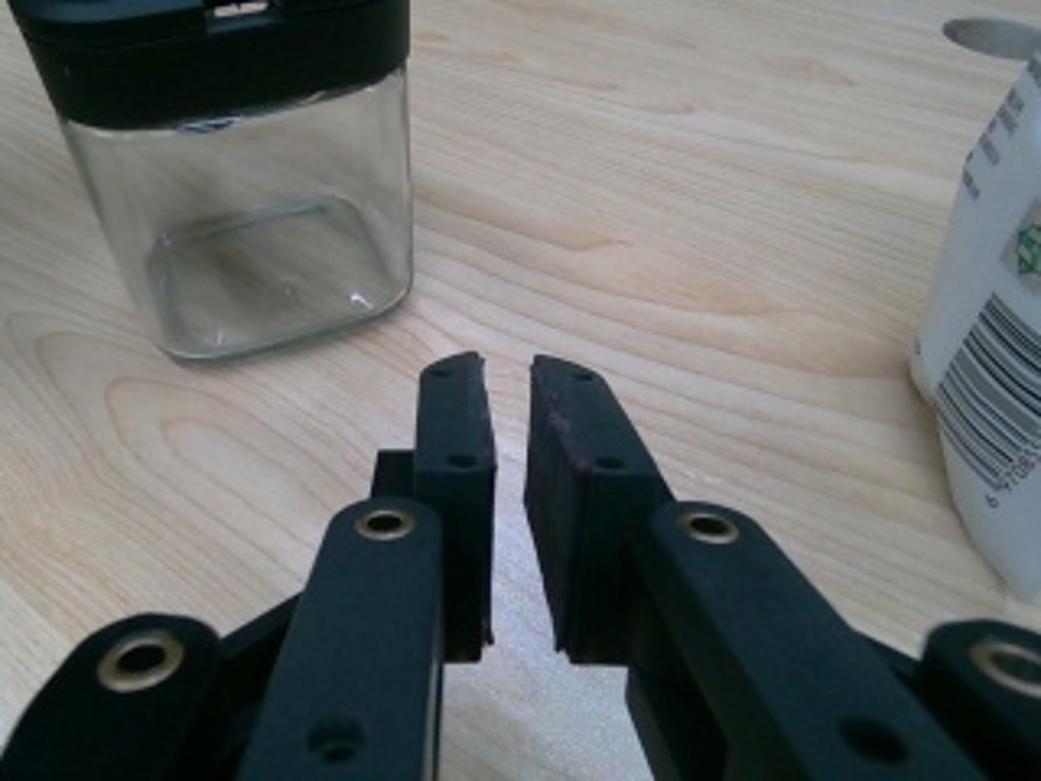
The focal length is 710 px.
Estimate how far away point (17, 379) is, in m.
0.18
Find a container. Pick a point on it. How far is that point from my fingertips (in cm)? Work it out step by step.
Where the fingertips would meet: pixel (503, 431), depth ≈ 11.2 cm
Container: pixel (232, 105), depth ≈ 12.9 cm
Forward = object depth − fingertip depth = 12.9 − 11.2 = 1.7 cm
Right of the fingertips ≈ -4.8 cm
Down from the fingertips ≈ -5.8 cm
Straight-line distance = √(forward² + right² + down²) = √(1.7² + (-4.8)² + (-5.8)²) = 7.7 cm
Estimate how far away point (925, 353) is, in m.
0.16
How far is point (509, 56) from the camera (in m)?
0.31
